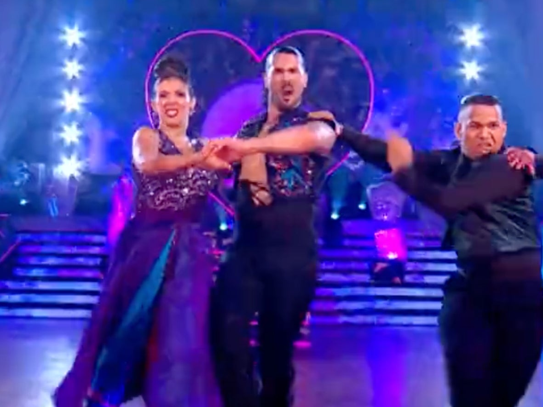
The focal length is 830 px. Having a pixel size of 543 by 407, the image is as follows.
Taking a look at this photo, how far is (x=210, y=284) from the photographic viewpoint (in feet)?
10.8

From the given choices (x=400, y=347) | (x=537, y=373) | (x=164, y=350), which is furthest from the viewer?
(x=400, y=347)

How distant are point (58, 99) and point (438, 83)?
7.93 metres

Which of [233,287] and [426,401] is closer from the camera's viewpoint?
[233,287]

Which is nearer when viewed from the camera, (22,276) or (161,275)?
(161,275)

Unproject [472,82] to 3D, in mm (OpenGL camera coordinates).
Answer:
(4149, 2519, -17251)

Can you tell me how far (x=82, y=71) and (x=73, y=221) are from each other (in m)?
5.40

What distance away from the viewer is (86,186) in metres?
17.0

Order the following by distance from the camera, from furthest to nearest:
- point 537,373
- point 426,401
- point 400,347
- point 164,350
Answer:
point 400,347 > point 537,373 > point 426,401 > point 164,350

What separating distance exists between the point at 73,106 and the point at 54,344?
9687mm

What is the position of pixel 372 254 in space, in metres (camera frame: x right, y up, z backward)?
(1.45, -0.74, -12.00)

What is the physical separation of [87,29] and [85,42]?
28 centimetres

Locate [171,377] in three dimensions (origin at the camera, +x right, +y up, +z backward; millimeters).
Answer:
(-383, -662, -3140)

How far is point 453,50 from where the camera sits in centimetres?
1742

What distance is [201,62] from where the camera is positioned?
56.4ft

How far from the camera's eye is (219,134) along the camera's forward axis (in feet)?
58.3

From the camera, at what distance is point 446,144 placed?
664 inches

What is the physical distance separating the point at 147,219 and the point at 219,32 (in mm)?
13494

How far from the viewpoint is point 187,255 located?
3.26 meters

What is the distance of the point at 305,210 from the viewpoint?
3371 millimetres

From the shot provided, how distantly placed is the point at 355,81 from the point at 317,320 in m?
7.72

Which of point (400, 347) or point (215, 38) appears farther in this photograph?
point (215, 38)

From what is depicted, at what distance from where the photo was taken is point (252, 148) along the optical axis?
3.08m
